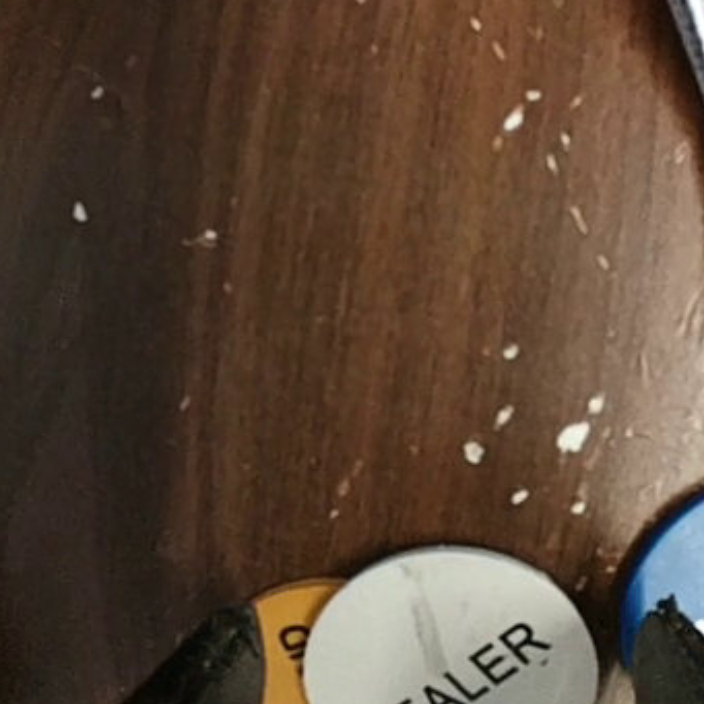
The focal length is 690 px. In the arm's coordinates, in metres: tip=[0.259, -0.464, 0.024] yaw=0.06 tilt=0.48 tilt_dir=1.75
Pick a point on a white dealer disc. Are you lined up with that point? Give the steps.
White dealer disc: pixel (451, 653)
Spot straight below the gripper: (449, 632)
Error right in the image ≈ 0.000 m
Error up in the image ≈ -0.003 m
Image right, in the arm's axes = (cos(yaw), sin(yaw)) = (cos(0.06), sin(0.06)) = (0.998, 0.060)
Image up, in the arm's axes = (-sin(yaw), cos(yaw)) = (-0.060, 0.998)
Move = error right × image right + error up × image up = 0.000 × (0.998, 0.060) + (-0.003) × (-0.060, 0.998) = (0.000, -0.003) m
New position = tip + move = (0.259, -0.464) + (0.000, -0.003) = (0.259, -0.467) m
Distance to move = √(0.000² + (-0.003)²) = 0.003 m
Lined up (within 0.02 m)? 0.003 < 0.02, so yes
